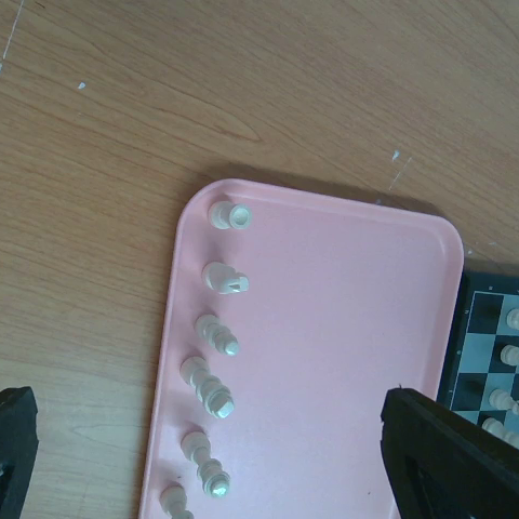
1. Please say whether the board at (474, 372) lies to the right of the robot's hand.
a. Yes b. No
a
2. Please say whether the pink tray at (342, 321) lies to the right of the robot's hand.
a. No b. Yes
b
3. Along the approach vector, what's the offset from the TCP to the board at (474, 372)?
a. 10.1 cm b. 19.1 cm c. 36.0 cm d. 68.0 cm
b
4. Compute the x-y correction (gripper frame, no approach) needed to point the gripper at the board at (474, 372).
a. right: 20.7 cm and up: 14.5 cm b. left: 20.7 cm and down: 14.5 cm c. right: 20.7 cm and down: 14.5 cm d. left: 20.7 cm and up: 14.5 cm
c
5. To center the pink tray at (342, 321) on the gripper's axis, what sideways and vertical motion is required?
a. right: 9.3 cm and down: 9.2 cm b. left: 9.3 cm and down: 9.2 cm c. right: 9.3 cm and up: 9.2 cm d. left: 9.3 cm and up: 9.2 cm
a
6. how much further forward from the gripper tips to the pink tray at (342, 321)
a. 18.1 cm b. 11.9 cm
a
